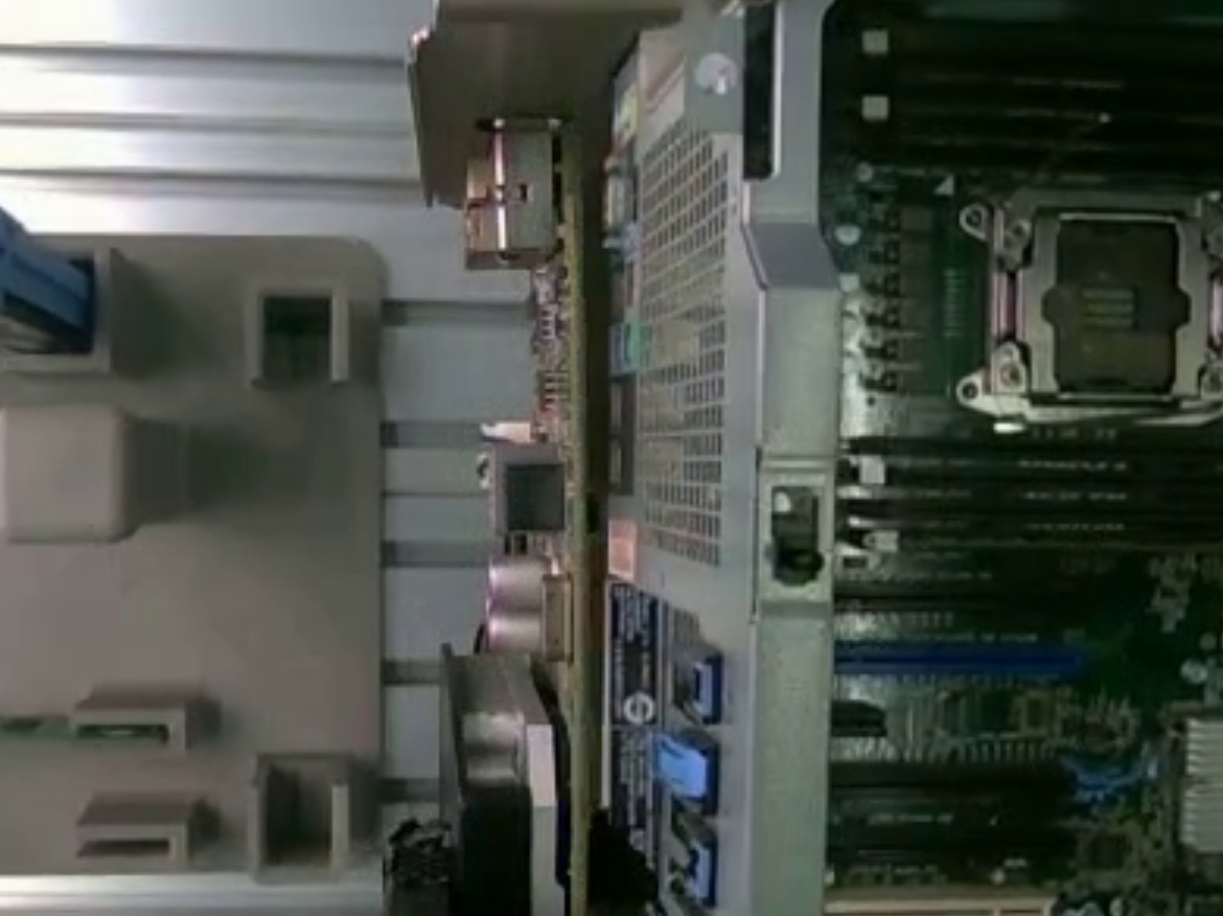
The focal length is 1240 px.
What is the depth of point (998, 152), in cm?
40.0
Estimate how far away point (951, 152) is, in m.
0.399
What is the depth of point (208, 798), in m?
0.407
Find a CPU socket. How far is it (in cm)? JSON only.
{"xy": [1117, 280], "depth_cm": 40.3}
